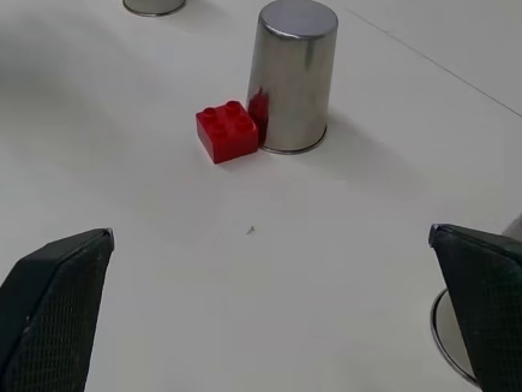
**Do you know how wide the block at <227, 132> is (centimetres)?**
roughly 3 centimetres

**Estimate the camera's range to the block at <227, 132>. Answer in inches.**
roughly 11 inches

